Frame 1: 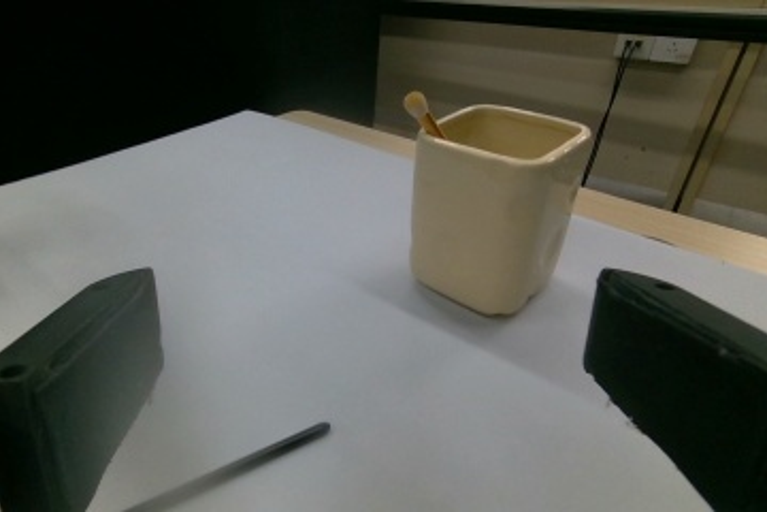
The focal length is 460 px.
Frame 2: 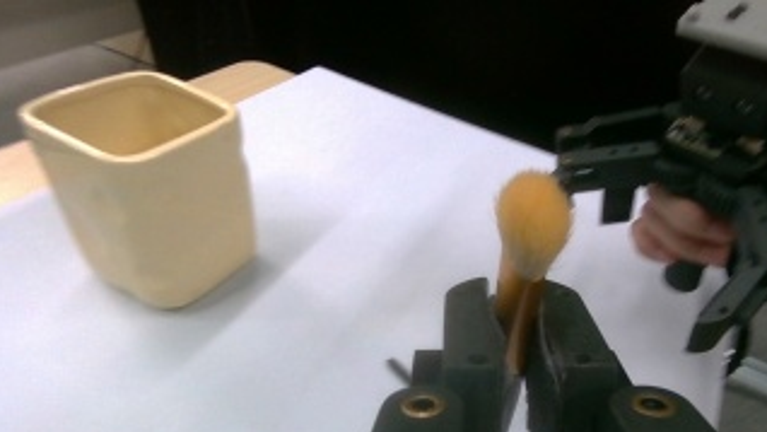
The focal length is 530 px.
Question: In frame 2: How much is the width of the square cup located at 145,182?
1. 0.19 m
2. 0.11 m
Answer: 2. 0.11 m

